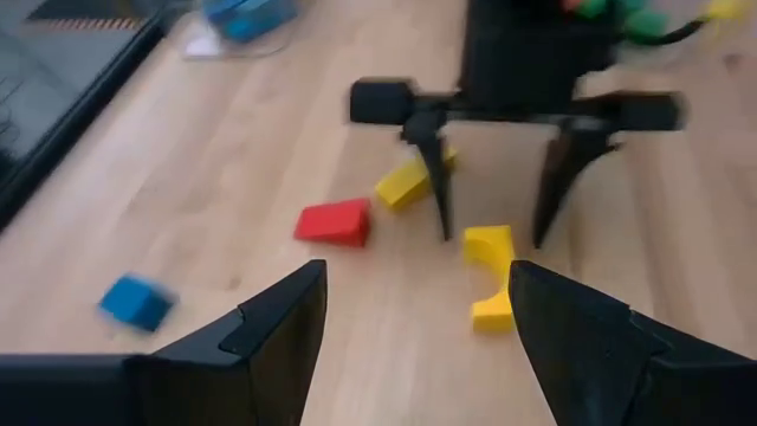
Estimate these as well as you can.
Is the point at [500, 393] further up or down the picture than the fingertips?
down
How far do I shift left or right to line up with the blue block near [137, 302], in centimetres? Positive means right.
-18.1
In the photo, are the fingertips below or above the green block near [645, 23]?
below
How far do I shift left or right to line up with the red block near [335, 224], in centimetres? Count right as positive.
-4.5
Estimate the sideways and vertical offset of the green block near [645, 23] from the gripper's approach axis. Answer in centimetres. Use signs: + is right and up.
(24.2, 10.7)
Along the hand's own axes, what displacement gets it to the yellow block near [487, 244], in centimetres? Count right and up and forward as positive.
(5.8, -4.6, 13.1)
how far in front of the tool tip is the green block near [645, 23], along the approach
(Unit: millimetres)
311
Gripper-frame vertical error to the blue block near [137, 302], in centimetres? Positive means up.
-9.1
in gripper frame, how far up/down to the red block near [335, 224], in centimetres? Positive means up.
-4.7
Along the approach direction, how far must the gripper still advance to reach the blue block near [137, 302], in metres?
0.132
